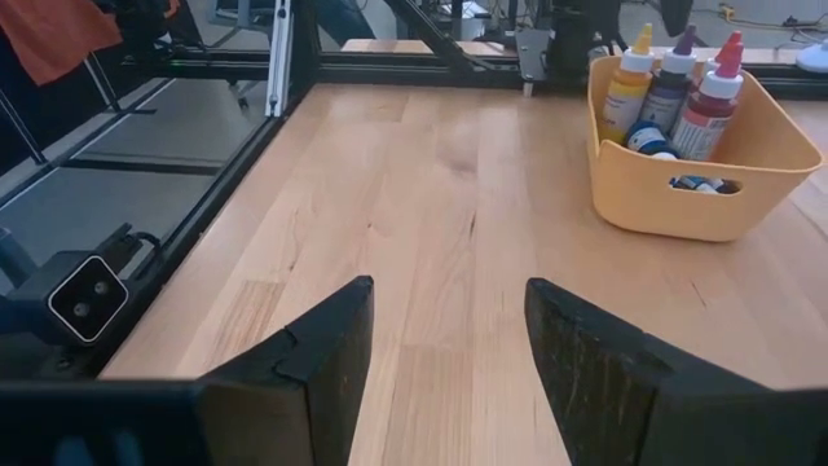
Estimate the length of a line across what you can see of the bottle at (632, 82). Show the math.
True size ~ 3.1 cm
Edges: (612, 76), (647, 87)
Apparent size = sqrt((647 - 612)**2 + (87 - 76)**2) = 37 px
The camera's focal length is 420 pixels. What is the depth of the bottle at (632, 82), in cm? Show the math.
Distance from the camera = focal length * true size / apparent size = 420 * 3.1 / 37 = 35.2 cm
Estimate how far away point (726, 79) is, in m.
0.341
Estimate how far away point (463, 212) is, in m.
0.372
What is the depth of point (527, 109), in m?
0.520
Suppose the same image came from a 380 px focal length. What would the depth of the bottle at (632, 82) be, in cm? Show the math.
Distance from the camera = focal length * true size / apparent size = 380 * 3.1 / 37 = 31.8 cm
